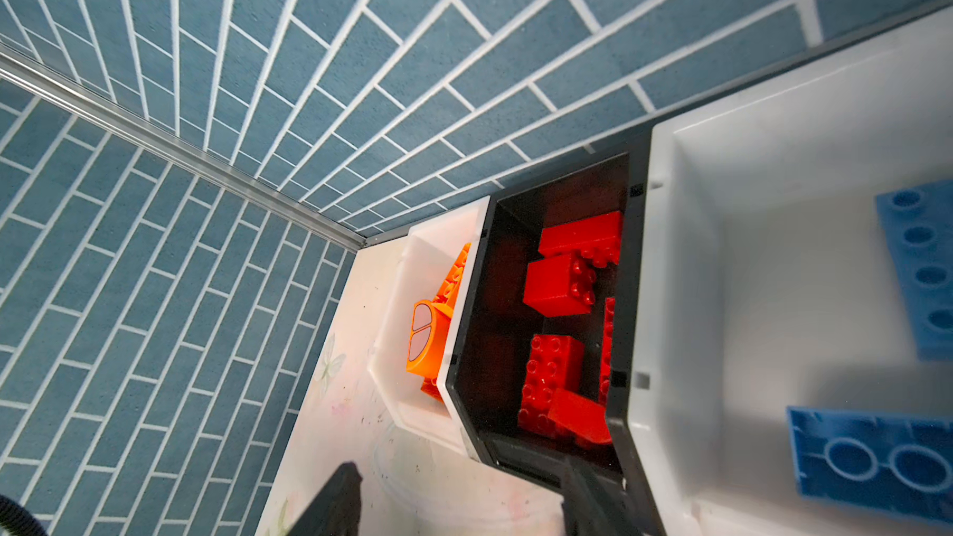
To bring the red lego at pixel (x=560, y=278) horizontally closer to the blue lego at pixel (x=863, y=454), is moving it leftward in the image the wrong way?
yes
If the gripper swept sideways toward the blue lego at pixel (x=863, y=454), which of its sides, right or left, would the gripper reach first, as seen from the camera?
left
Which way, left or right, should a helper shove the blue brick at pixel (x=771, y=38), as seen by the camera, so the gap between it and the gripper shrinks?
left
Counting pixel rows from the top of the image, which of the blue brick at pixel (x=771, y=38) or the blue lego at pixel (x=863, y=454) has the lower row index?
the blue brick
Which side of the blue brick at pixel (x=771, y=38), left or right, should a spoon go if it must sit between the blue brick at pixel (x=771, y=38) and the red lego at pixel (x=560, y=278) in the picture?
left
